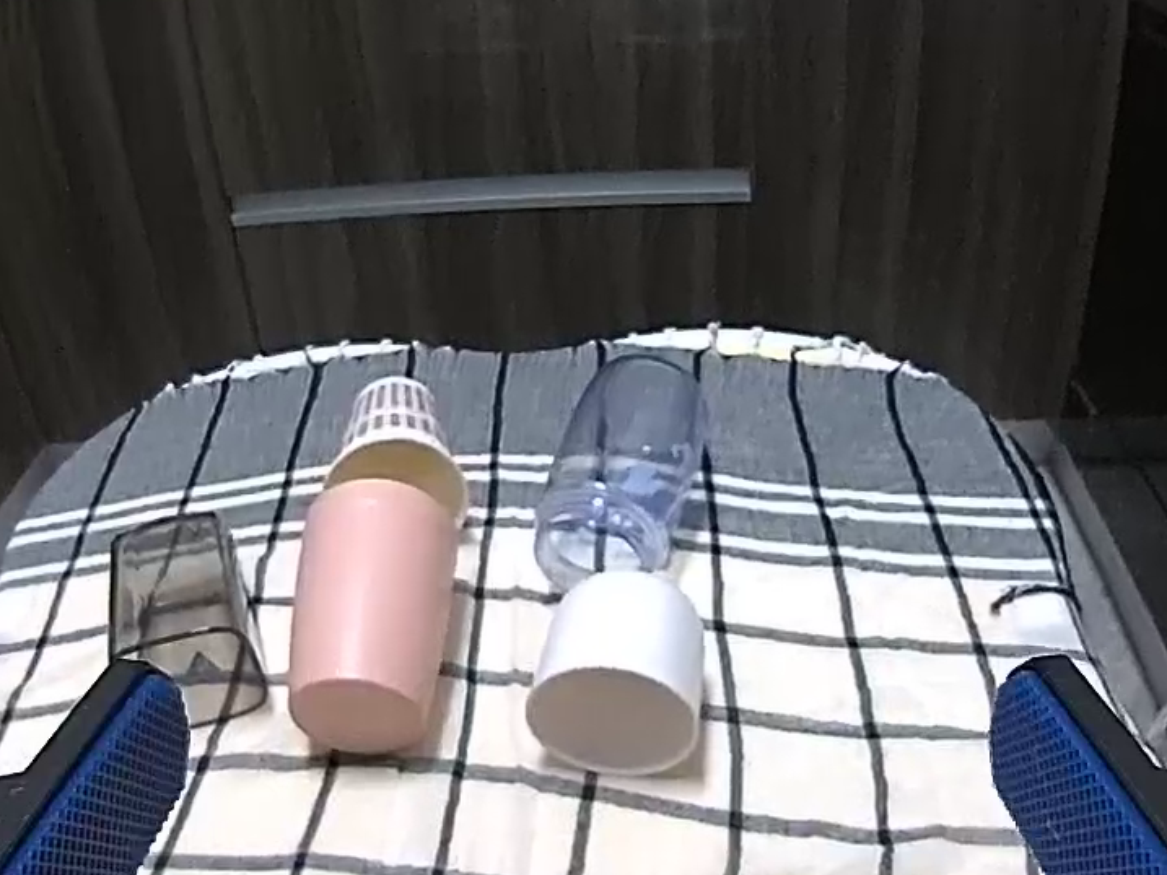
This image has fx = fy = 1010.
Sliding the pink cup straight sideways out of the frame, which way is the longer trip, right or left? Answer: right
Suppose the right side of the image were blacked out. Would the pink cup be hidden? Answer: no
